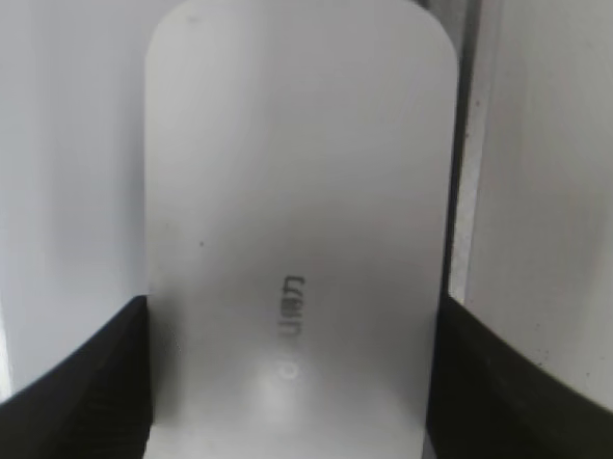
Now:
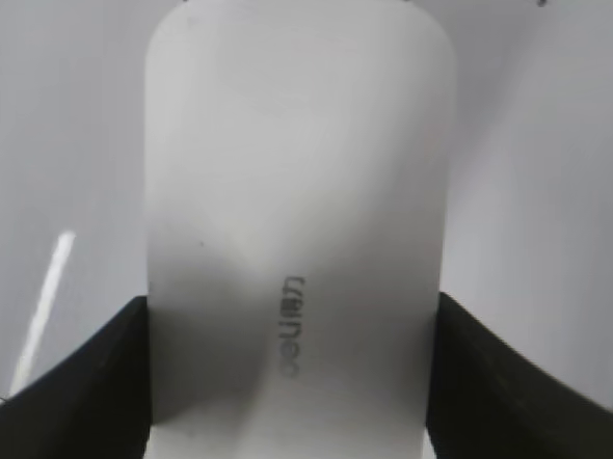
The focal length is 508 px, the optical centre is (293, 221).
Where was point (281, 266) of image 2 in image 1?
moved
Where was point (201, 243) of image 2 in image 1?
moved
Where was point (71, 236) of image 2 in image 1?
out of view
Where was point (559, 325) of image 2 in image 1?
out of view
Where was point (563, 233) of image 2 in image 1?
out of view
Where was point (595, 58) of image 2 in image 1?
out of view
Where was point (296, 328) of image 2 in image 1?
moved
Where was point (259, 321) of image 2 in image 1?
moved
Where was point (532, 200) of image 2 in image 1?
out of view
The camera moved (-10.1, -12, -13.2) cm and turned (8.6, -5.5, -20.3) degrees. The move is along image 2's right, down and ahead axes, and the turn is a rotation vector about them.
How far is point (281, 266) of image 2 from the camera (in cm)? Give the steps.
In image 1: it moved, so can't triangulate
Depth by eye ≈ 10.3 cm
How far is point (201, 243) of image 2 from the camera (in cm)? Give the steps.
In image 1: it moved, so can't triangulate
Depth by eye ≈ 10.4 cm
